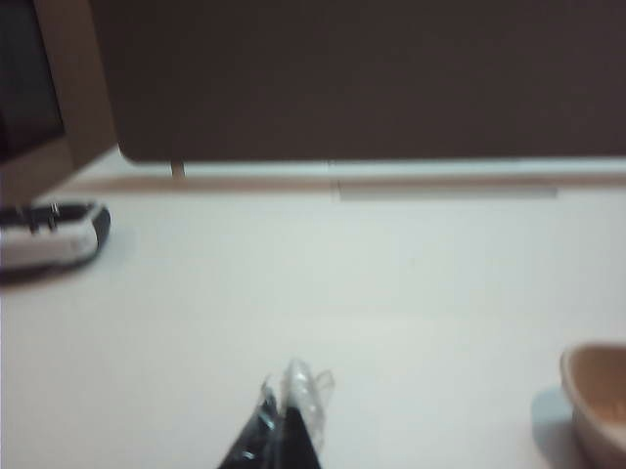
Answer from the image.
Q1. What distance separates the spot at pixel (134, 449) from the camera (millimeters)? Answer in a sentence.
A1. The depth of the spot at pixel (134, 449) is 314 millimeters.

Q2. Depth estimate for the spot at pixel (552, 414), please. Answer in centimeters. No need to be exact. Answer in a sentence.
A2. The camera sees the spot at pixel (552, 414) at a depth of 34 centimeters.

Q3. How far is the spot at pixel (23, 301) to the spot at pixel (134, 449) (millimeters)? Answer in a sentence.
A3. Measured in 3D, the distance from the spot at pixel (23, 301) to the spot at pixel (134, 449) is 270 millimeters.

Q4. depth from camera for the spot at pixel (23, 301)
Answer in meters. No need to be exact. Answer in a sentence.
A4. From the lens, the spot at pixel (23, 301) is about 0.49 meters away.

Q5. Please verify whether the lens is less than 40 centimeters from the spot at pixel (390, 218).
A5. no

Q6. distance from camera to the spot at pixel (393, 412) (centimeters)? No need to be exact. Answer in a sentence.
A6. In camera coordinates, the spot at pixel (393, 412) has a depth of 34 centimeters.

